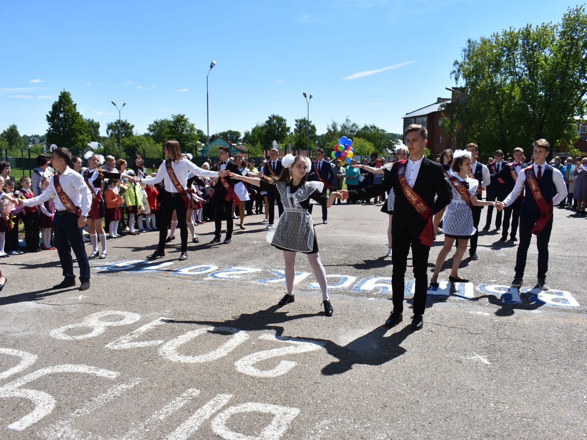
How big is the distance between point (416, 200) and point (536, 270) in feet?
13.8

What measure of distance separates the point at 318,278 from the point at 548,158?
43.4 metres

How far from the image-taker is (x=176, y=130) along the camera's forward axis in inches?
2493

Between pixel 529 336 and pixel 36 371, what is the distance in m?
4.63

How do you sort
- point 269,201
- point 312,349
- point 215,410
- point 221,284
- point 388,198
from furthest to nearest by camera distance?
point 269,201 > point 388,198 > point 221,284 > point 312,349 > point 215,410

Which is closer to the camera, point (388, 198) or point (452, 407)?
point (452, 407)

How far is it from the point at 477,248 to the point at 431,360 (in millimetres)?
6371

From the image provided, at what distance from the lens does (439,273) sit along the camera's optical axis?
7.42 meters

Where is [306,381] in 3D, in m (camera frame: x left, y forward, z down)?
(-0.10, 3.77, 1.29)

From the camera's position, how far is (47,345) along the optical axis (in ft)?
14.9

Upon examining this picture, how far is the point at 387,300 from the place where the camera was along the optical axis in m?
6.10

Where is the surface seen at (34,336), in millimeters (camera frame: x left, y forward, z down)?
(2623, 4807, 1183)

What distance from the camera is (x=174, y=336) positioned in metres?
4.76

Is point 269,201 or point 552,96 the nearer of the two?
point 269,201

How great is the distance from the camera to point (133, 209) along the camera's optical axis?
475 inches

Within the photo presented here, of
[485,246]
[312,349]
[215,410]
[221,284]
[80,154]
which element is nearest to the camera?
[215,410]

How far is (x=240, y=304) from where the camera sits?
593 centimetres

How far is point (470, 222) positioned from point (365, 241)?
13.1ft

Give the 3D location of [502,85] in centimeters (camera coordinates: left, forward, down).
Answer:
(-2211, 4969, -1420)

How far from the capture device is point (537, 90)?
150ft

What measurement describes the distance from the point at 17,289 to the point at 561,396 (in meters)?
6.66

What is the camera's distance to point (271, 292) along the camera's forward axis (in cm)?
651
